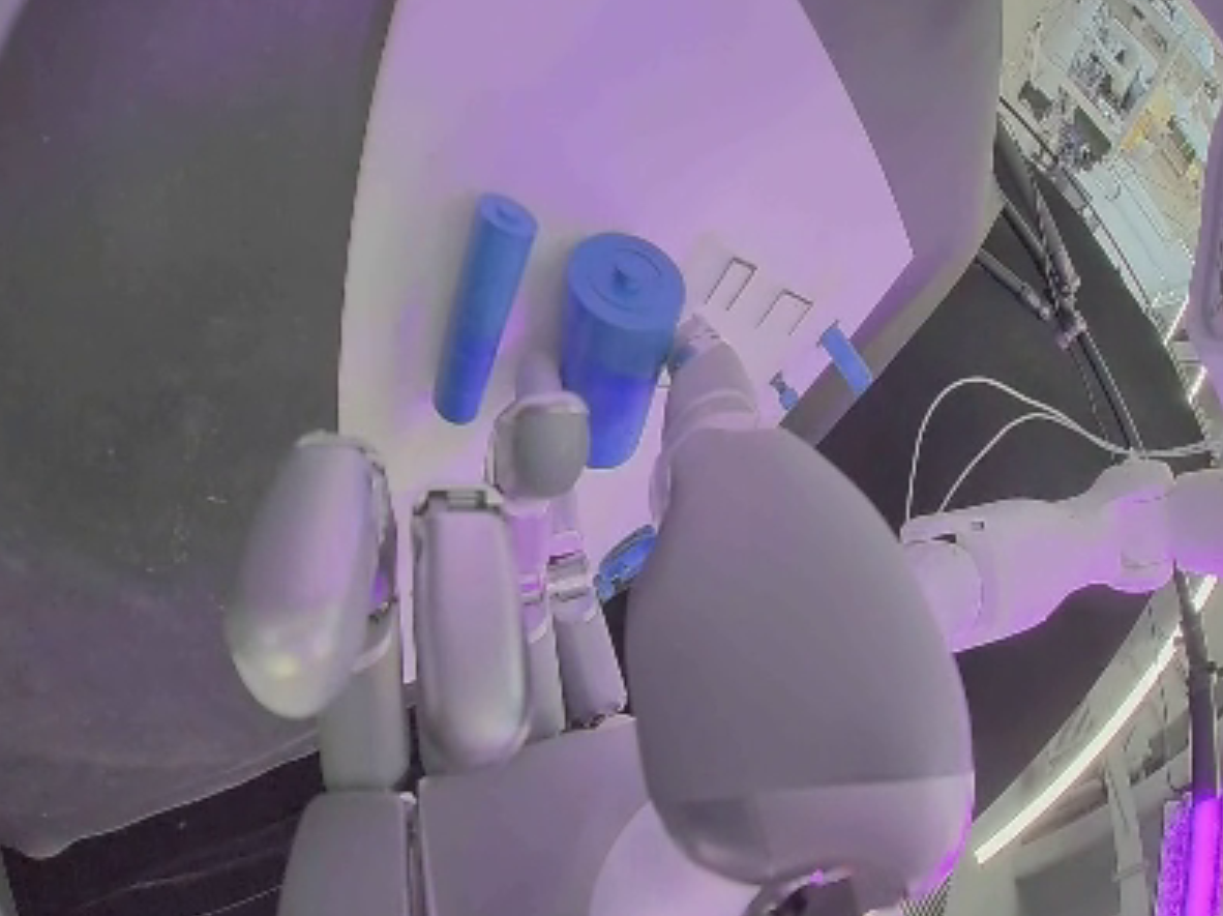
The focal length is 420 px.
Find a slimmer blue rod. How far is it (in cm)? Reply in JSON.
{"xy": [482, 299], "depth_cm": 8.8}
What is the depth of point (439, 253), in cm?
8.8
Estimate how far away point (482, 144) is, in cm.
7.5
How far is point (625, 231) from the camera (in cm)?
11.6
